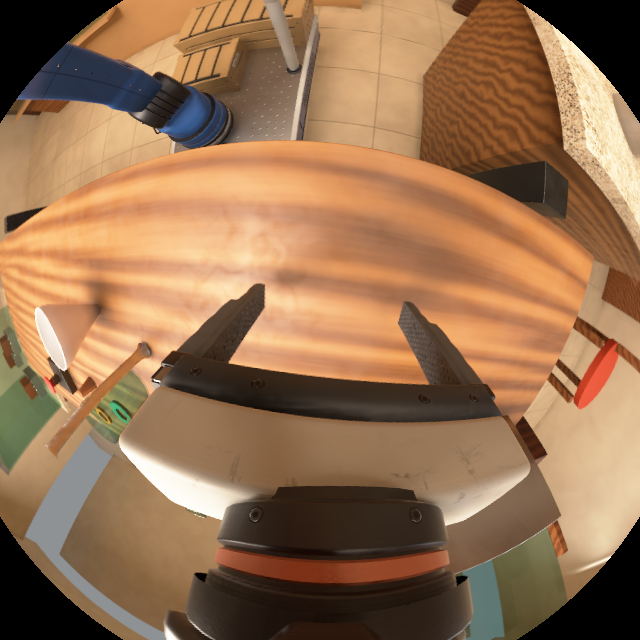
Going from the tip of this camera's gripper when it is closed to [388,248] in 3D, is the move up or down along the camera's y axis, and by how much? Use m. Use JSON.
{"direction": "up", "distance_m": 0.057}

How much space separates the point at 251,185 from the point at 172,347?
0.25 m

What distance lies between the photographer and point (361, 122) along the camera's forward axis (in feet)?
2.47

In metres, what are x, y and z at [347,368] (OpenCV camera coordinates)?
(0.035, 0.061, 0.279)

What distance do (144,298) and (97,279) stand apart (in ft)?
0.42

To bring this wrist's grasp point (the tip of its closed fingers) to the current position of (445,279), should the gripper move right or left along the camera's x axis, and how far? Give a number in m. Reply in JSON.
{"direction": "right", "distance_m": 0.127}

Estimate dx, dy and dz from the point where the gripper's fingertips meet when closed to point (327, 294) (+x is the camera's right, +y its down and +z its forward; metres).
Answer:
(-0.005, -0.012, 0.032)

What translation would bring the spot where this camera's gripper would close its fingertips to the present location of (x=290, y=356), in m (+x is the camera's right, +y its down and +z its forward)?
(-0.049, 0.060, 0.068)

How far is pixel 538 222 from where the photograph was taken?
176mm

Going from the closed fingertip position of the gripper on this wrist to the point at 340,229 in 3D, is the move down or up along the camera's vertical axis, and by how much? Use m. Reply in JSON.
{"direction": "up", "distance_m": 0.074}

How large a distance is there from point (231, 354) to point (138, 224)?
0.24 m

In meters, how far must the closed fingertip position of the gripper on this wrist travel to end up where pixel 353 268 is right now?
0.05

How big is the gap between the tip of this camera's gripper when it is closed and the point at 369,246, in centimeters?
6.9

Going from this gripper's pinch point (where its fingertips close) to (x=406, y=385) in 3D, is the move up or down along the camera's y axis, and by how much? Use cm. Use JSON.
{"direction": "down", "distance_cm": 3.9}

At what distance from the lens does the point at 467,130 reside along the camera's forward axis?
405mm

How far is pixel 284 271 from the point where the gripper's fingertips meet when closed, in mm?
66

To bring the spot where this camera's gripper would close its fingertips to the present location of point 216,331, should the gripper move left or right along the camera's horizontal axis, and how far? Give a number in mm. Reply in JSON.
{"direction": "left", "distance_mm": 71}

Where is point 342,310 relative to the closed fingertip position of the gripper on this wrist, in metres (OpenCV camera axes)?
(0.012, 0.005, 0.038)

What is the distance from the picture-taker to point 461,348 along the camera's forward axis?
25.9cm

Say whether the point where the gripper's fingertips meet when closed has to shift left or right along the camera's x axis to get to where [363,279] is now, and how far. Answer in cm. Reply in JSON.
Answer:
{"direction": "right", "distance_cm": 3.2}
